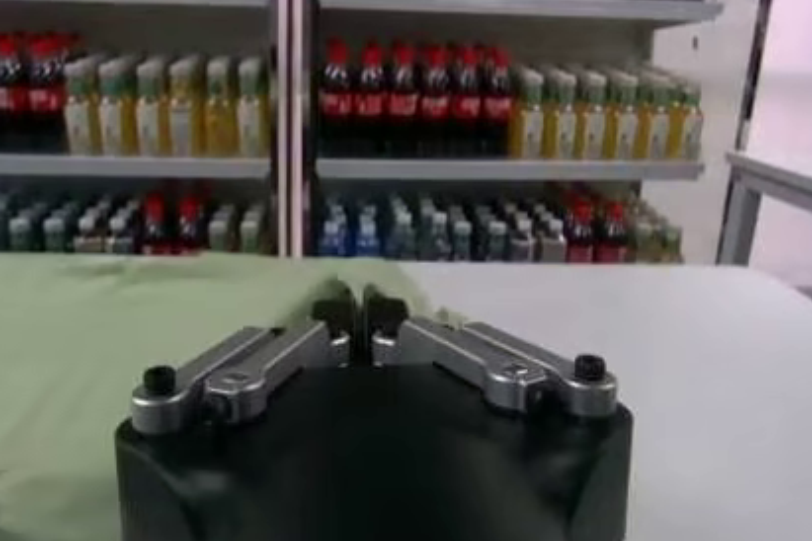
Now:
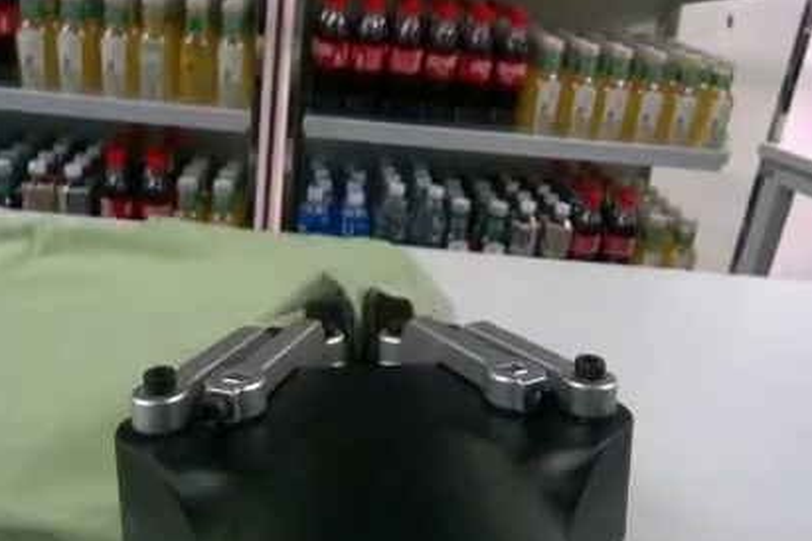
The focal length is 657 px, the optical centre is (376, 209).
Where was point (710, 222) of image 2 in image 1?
[693, 227]
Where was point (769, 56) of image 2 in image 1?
[730, 73]
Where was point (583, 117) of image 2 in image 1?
[567, 141]
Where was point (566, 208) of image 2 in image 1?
[559, 224]
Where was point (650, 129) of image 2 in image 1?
[629, 147]
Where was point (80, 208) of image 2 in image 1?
[125, 256]
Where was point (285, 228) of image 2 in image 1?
[304, 257]
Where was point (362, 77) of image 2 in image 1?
[365, 122]
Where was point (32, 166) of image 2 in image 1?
[82, 223]
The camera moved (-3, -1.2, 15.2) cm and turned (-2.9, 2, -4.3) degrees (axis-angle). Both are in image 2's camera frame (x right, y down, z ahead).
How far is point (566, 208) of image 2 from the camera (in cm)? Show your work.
In image 1: (559, 224)
Lens distortion: small
Without the rotation = (559, 224) rotated by (2.9, -2, 4.3) degrees = (534, 203)
Parallax in x = 534 - 566 = -32 px
Pixels from centre = 534 - 376 = 158 px
Depth = (focal length · move right - pixels from centre · move ahead) / parallax = (657 · (-3) - 158 · 15.2) / (-32) = (-1971 - 2401.6) / (-32) = -4372.6 / (-32) = 136.6 cm
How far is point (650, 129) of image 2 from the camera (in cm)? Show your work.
In image 1: (629, 147)
Lens distortion: small
Without the rotation = (629, 147) rotated by (2.9, -2, 4.3) degrees = (609, 133)
Parallax in x = 609 - 650 = -41 px
Pixels from centre = 609 - 376 = 233 px
Depth = (focal length · move right - pixels from centre · move ahead) / parallax = (657 · (-3) - 233 · 15.2) / (-41) = (-1971 - 3541.6) / (-41) = -5512.6 / (-41) = 134.5 cm
